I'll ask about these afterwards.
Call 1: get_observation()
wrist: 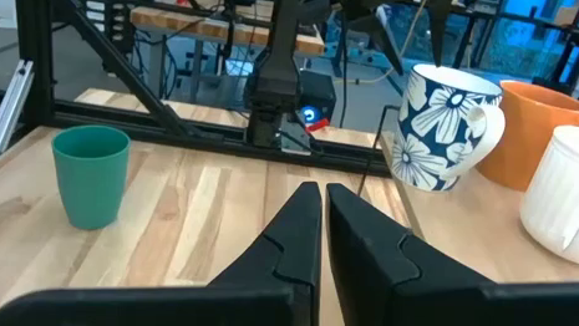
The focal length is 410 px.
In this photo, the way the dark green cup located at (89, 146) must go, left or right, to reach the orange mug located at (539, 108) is right.
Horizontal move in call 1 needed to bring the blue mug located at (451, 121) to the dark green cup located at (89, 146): left.
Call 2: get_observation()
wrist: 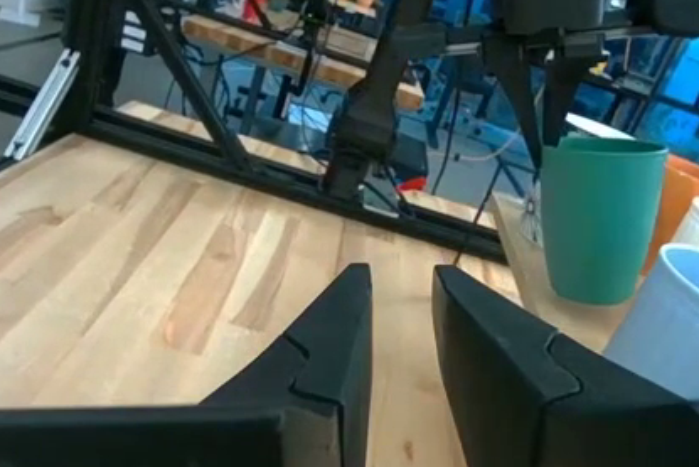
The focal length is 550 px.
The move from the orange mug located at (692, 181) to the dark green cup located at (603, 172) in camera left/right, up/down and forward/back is 12.7 centimetres to the left, 0.3 centimetres up and 12.0 centimetres back.
